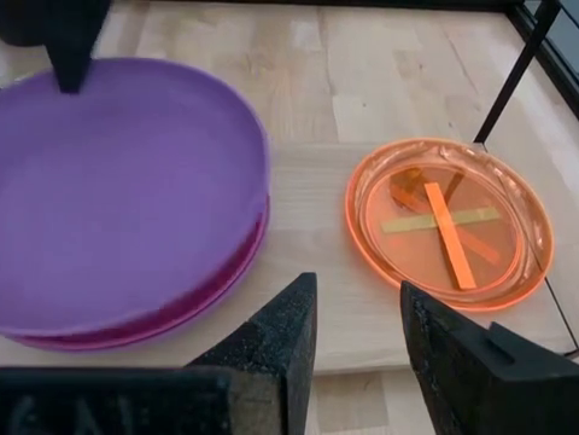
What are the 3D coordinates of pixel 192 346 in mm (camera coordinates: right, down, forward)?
(-59, 79, 244)

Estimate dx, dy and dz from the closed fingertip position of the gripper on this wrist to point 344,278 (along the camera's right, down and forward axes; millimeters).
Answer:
(20, 24, 163)

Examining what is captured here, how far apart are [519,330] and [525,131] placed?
0.886 feet

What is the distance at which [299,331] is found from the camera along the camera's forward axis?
0.239 ft

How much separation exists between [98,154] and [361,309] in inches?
8.30

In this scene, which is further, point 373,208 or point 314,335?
point 373,208

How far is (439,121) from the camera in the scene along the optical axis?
0.424 metres

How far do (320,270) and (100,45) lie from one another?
40.6 cm

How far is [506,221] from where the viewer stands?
29.0 centimetres

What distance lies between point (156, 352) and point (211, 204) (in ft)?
0.321

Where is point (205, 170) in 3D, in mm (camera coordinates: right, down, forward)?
(-58, -32, 278)

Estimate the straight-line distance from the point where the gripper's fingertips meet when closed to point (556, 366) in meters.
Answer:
0.057

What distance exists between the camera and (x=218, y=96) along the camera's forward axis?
0.279 metres

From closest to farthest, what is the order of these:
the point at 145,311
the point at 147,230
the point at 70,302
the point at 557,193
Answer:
1. the point at 145,311
2. the point at 70,302
3. the point at 147,230
4. the point at 557,193

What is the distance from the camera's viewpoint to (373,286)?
10.53 inches

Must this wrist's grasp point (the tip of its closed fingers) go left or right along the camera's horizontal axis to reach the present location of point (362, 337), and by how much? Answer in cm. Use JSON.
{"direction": "right", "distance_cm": 2.8}

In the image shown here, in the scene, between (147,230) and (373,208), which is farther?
(373,208)

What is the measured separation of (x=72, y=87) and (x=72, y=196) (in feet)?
0.243

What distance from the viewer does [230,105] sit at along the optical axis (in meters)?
0.277

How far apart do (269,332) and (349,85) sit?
429 millimetres

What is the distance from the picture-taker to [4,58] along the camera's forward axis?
0.467 m

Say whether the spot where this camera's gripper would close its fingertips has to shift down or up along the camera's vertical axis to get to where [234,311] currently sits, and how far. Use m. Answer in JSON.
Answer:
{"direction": "down", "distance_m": 0.042}

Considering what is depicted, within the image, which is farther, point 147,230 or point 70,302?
point 147,230

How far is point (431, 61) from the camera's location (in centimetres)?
48.9

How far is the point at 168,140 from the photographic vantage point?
28.7cm

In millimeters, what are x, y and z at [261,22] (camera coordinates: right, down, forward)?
(-37, -261, 526)

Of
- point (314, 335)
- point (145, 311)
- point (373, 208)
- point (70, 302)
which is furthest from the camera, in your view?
point (373, 208)
